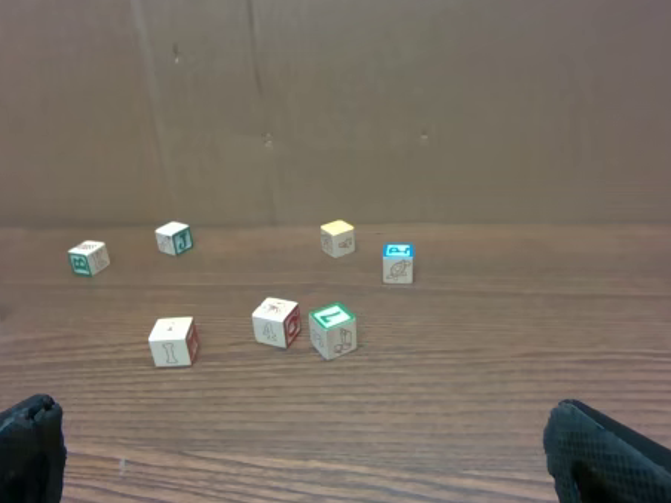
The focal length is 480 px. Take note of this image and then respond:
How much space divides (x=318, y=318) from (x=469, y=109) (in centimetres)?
32.3

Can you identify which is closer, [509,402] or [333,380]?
[509,402]

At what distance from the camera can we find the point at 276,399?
1.173ft

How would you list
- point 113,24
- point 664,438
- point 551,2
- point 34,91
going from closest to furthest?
point 664,438, point 551,2, point 113,24, point 34,91

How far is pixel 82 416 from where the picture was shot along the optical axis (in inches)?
13.84

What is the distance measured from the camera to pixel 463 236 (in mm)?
587

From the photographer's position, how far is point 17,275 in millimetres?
563

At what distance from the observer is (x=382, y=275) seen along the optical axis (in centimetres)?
51.7

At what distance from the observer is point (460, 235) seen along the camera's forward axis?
59.1 cm

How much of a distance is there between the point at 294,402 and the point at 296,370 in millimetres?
36

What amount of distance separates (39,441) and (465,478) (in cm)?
26.6

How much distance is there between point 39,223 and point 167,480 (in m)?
0.579

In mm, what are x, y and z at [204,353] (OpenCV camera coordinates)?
(-114, 88, 412)

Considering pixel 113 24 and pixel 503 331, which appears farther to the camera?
pixel 113 24

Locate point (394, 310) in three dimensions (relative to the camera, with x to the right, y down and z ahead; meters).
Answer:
(0.054, 0.055, 0.454)

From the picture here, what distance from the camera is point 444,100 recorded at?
0.560 metres

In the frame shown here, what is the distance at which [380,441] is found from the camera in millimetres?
319

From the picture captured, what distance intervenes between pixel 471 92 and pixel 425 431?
15.33 inches

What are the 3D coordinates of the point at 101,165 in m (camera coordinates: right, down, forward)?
(-0.327, -0.120, 0.657)

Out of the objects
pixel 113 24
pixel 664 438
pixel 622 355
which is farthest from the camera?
pixel 113 24

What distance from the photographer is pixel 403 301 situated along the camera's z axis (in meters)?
0.466

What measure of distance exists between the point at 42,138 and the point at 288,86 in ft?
1.202

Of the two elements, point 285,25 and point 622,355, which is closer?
point 622,355
